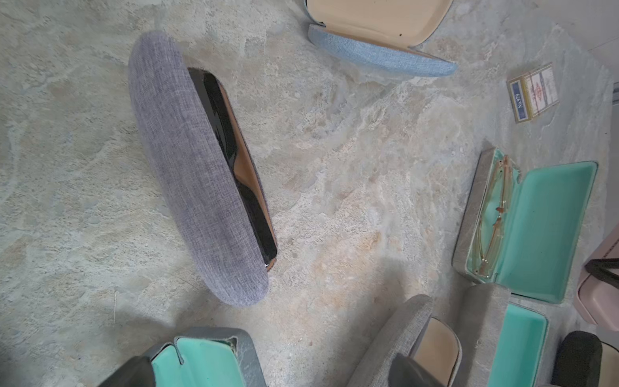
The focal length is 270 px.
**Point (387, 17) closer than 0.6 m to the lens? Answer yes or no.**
yes

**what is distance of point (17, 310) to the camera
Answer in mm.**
139 mm

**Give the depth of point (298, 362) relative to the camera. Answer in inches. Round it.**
9 in

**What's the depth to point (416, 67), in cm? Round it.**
26 cm

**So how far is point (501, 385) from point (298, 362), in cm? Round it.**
25 cm

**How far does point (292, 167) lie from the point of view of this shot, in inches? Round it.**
10 in

